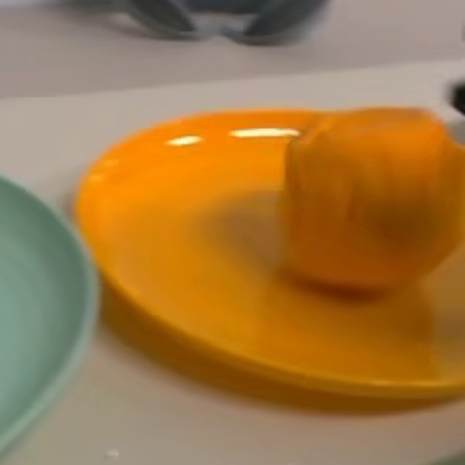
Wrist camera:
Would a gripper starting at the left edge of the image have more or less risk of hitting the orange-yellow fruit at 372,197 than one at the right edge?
less
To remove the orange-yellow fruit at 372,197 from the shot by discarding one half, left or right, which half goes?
right
